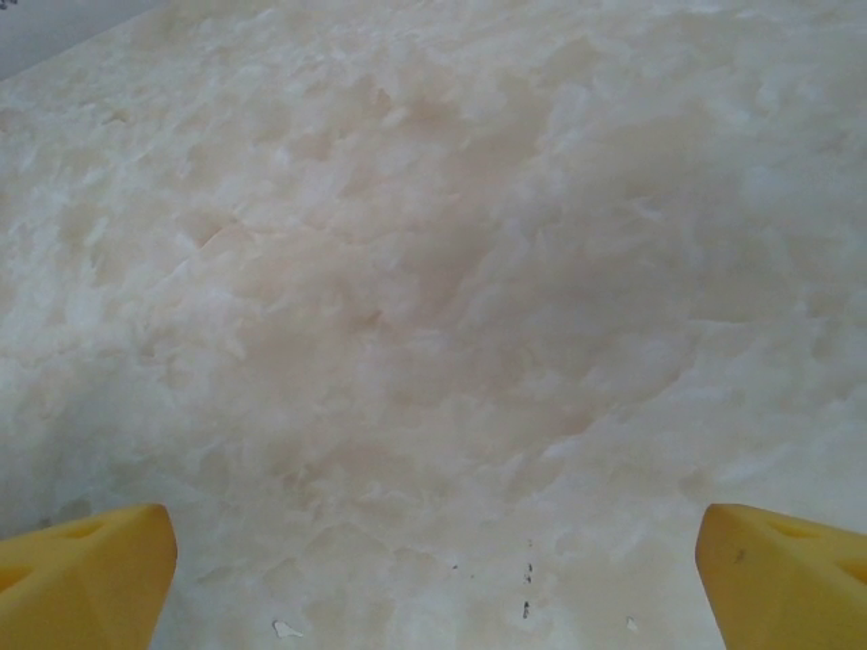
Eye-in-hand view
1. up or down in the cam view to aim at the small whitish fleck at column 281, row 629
down
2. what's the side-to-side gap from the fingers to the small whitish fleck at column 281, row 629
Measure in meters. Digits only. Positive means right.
-0.071
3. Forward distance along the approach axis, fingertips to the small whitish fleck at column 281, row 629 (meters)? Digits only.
0.093
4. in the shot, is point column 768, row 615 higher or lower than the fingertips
lower
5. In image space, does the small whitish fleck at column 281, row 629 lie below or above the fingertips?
below
